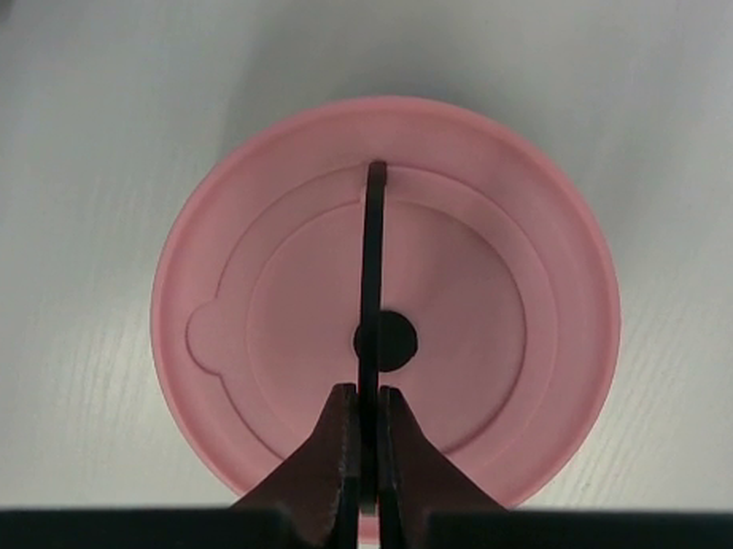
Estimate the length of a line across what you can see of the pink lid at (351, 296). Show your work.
Physical size: about 11.8 cm
Edge pixels: (155, 287), (618, 309)
Size in the image = sqrt((618 - 155)^2 + (309 - 287)^2) = 464 px
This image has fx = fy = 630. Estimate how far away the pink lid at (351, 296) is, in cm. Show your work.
Distance from the camera = focal length * physical size / size in the image = 630 * 11.8 / 464 = 16.0 cm
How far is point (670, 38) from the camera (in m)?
0.208
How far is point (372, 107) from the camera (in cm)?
14.5
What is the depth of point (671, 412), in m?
0.248
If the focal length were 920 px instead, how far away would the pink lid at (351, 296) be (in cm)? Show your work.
Distance from the camera = focal length * physical size / size in the image = 920 * 11.8 / 464 = 23.4 cm
